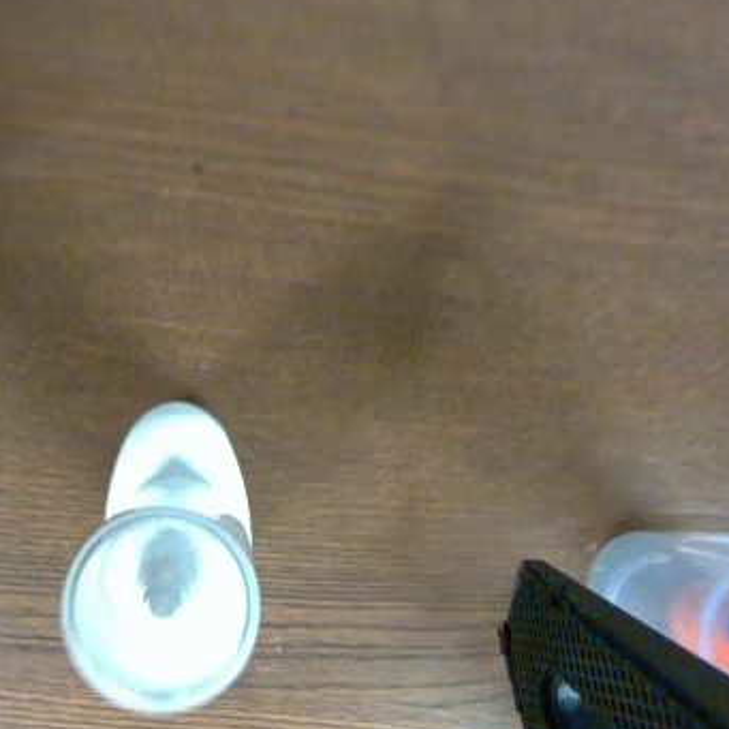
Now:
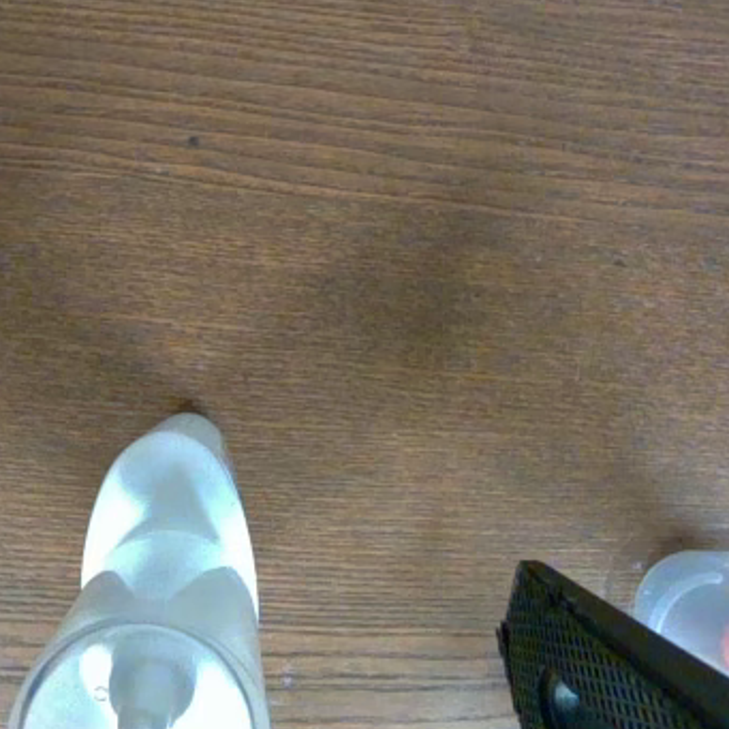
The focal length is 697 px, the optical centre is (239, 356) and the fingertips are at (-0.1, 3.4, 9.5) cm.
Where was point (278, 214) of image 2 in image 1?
[272, 232]
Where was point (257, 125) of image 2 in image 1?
[253, 154]
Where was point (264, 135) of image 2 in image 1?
[259, 163]
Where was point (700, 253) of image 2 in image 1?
[644, 268]
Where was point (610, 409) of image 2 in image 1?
[566, 405]
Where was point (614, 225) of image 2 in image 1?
[569, 243]
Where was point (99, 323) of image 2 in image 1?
[112, 327]
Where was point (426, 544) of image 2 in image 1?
[403, 525]
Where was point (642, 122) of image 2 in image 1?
[591, 155]
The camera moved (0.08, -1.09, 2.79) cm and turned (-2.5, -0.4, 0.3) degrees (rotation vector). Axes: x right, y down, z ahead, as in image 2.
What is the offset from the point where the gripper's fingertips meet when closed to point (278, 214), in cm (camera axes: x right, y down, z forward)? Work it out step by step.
In image 1: (272, 232)
Lens distortion: small
With the camera's turn undone = (272, 232) rotated by (2.5, 0.4, -0.3) degrees = (276, 200)
Disparity in y = 200 − 214 = -14 px
Pixels from centre = 200 − 356 = -156 px
Depth = (focal length × move down − pixels from centre × move ahead) / disparity = (697 × (-1.09) − (-156) × 2.79) / (-14) = (-759.73 − (-435.24)) / (-14) = -324.49 / (-14) = 23.2 cm
Right of the camera = (x − centre x) × depth / focal length = (278 − 239) × 23.2 / 697 = 1.3 cm
Down from the camera = (y − centre y) × depth / focal length = (214 − 356) × 23.2 / 697 = -4.7 cm
Offset = (right, down, depth) − fingertips = (1.3, -4.7, 23.2) − (-0.1, 3.4, 9.5) = (1.4, -8.1, 13.7) cm
Between the fingers? no
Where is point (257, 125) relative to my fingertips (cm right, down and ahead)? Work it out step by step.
In image 1: (253, 154)
Lens distortion: small
With the camera's turn undone = (253, 154) rotated by (2.5, 0.4, -0.3) degrees = (257, 120)
Disparity in y = 120 − 125 = -5 px, too small to triangulate
Depth by eye ≈ 22.7 cm
Right of the camera = (x − centre x) × depth / focal length = (257 − 239) × 22.7 / 697 = 0.6 cm
Down from the camera = (y − centre y) × depth / focal length = (125 − 356) × 22.7 / 697 = -7.5 cm
Offset = (right, down, depth) − fingertips = (0.6, -7.5, 22.7) − (-0.1, 3.4, 9.5) = (0.7, -10.9, 13.2) cm
Between the fingers? no
